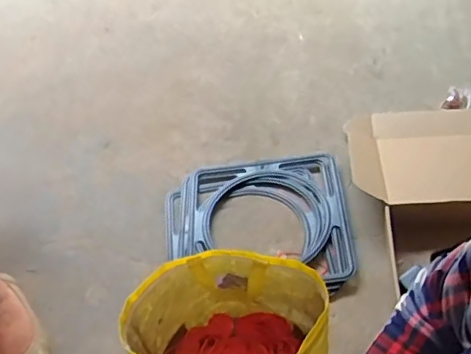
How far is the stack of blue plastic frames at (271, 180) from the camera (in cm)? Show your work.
Edge pixels: (165, 223), (350, 223)
Actual size ≈ 37.2 cm
Size in the image = 350 − 165 = 185 px
Focal length ≈ 540 px
Depth = focal length × actual size ÷ size in the image = 540 × 37.2 ÷ 185 = 108.6 cm
